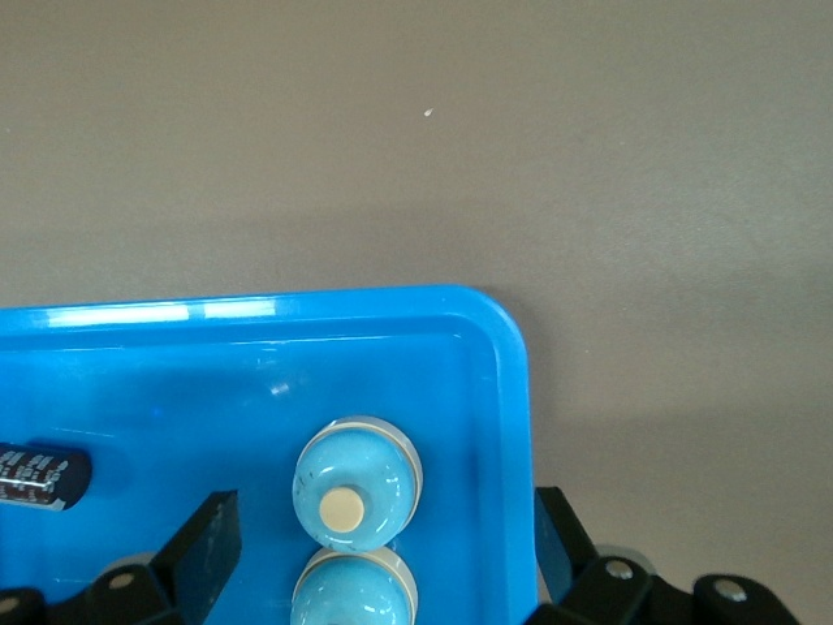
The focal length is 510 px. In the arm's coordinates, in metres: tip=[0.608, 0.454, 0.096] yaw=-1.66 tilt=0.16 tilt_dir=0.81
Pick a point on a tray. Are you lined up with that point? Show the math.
Tray: at (191, 397)
Where the gripper would land: (420, 427)
Offset right in the image: about -0.125 m
Offset up in the image: about 0.015 m
Image right, in the arm's axes = (cos(yaw), sin(yaw)) = (cos(-1.66), sin(-1.66)) = (-0.089, -0.996)
Image up, in the arm's axes = (-sin(yaw), cos(yaw)) = (0.996, -0.089)
Move = offset right * image right + offset up * image up = -0.125 * (-0.089, -0.996) + 0.015 * (0.996, -0.089) = (0.026, 0.123) m
New position = tip + move = (0.608, 0.454) + (0.026, 0.123) = (0.634, 0.577) m
Distance to move = sqrt(0.026^2 + 0.123^2) = 0.126 m
Lined up (within 0.02 m)? 0.126 >= 0.02, so no
